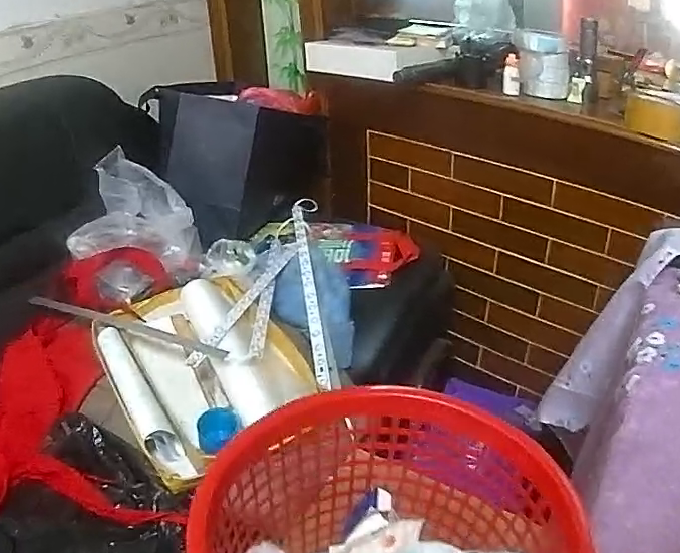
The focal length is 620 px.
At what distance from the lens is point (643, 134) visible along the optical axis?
2.853 feet

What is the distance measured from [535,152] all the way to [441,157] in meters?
0.187

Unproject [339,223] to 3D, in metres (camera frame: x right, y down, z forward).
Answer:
(0.001, -0.102, 1.194)

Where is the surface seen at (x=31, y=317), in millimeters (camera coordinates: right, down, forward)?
(-501, 58, 919)

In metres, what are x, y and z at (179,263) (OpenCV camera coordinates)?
(-0.256, -0.023, 0.966)

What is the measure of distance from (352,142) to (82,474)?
2.700 ft

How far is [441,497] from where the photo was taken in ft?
1.238

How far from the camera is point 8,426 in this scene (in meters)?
0.805

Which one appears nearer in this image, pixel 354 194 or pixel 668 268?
pixel 668 268

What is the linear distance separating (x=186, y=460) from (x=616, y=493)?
1.718 ft

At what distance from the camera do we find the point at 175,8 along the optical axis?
4.860ft

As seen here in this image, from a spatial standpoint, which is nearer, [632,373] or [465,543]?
[465,543]

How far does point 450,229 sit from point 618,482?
83.0cm

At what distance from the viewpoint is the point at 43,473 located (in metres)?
0.723

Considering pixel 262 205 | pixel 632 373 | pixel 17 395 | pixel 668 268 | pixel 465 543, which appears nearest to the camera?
pixel 465 543

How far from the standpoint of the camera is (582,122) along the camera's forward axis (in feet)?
3.027

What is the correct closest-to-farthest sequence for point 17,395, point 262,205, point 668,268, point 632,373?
point 632,373 → point 668,268 → point 17,395 → point 262,205

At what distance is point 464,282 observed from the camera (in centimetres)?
118.3

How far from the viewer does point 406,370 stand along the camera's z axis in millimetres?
1053

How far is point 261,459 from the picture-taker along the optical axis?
332mm

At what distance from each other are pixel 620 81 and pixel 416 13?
0.472m

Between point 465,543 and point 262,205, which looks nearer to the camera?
point 465,543

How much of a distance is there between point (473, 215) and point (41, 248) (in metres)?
0.767
